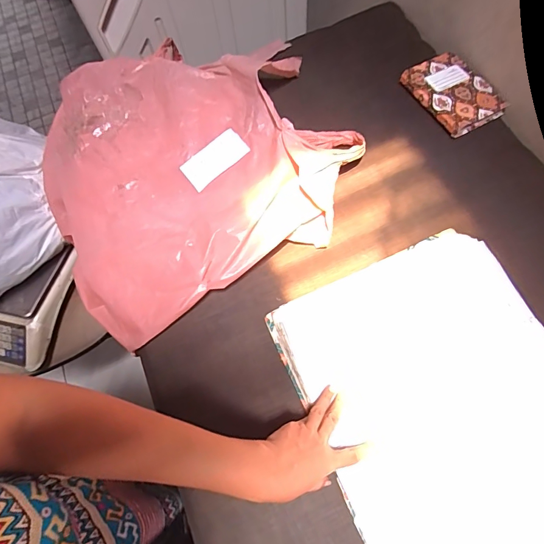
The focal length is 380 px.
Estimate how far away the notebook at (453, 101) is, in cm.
65.0
